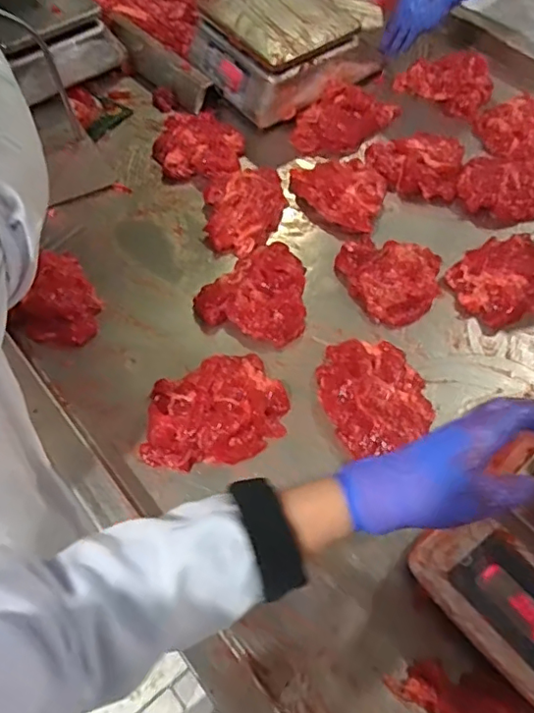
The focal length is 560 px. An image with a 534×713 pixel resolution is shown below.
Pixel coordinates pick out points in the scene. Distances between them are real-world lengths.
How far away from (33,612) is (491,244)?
714 millimetres

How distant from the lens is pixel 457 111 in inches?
37.05

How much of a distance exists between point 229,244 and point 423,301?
27.5 cm

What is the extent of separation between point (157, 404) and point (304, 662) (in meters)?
0.31

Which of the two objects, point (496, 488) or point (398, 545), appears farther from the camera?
point (398, 545)

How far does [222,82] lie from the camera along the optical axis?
3.055 feet

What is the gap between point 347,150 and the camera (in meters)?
0.91

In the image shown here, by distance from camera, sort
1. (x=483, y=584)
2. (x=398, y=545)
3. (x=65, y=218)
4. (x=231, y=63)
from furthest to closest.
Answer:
(x=231, y=63)
(x=65, y=218)
(x=398, y=545)
(x=483, y=584)

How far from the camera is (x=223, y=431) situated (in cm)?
61.4

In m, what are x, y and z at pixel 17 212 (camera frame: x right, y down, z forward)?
(-0.187, -0.108, 0.421)

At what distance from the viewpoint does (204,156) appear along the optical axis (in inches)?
34.05

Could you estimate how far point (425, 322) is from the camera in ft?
2.44

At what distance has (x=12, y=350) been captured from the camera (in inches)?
23.32

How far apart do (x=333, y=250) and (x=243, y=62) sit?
0.35 meters

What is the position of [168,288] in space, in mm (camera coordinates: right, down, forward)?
(-133, -92, 758)

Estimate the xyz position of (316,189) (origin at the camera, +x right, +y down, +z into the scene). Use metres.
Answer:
(0.072, -0.244, 0.820)

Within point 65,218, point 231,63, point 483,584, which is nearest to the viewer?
point 483,584

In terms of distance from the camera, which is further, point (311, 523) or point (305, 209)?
point (305, 209)

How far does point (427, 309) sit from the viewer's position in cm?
74.3

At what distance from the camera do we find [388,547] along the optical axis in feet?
1.95

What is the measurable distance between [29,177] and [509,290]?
58.3 cm

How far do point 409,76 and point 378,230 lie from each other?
33.3 centimetres

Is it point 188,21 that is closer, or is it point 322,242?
point 322,242
